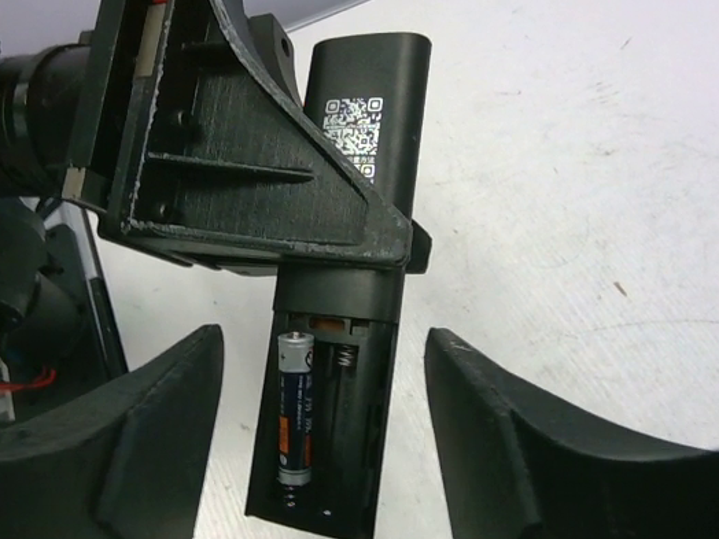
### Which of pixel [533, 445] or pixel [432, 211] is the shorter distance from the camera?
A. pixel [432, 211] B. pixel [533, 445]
B.

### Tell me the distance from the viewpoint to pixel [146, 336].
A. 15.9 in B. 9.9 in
A.

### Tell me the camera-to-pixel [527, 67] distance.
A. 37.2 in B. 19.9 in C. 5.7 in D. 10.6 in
B.

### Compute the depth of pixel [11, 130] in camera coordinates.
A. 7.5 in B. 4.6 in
A.

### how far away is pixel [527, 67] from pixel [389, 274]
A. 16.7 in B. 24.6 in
A.

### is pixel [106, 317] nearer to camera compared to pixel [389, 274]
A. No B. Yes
A.

